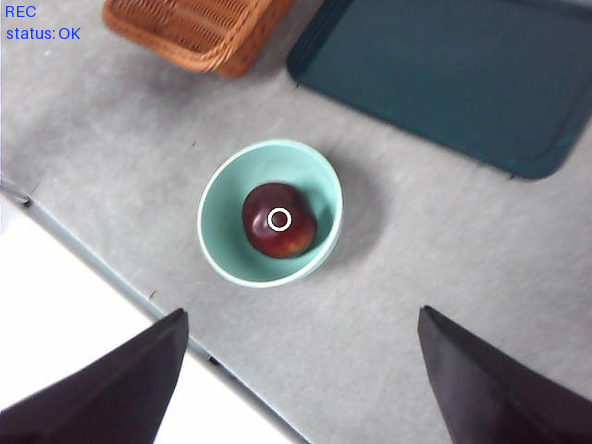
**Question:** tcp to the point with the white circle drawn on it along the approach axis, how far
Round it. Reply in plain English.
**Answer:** Projected onto the approach axis, the distance from the fingertips to the point with the white circle drawn on it comes to 19cm.

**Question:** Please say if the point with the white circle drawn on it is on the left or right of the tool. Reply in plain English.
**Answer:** Compared with the jaws, the point with the white circle drawn on it is off to the left.

